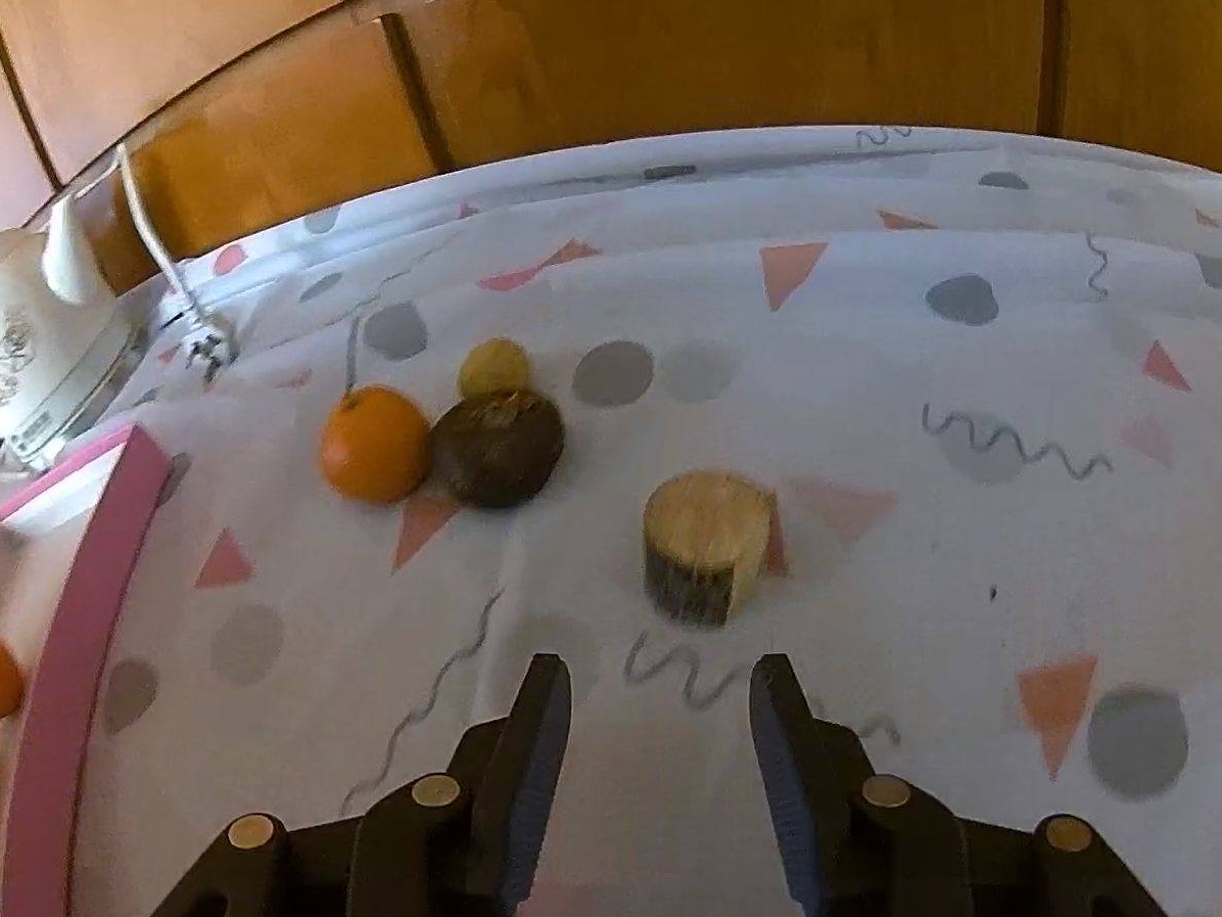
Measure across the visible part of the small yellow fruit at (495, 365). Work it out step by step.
Physical size ≈ 2.6 cm
Edge pixels: (458, 372), (530, 360)
Apparent size = √((530 - 458)² + (372 - 360)²) = 73 px
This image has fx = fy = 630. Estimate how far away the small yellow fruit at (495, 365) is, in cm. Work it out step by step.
Distance = focal length · physical size / apparent size = 630 · 2.6 / 73 = 22.4 cm
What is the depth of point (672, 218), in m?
0.288
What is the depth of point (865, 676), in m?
0.142
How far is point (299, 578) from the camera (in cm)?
18.4
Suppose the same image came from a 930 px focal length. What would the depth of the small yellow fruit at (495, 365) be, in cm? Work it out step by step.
Distance = focal length · physical size / apparent size = 930 · 2.6 / 73 = 33.1 cm
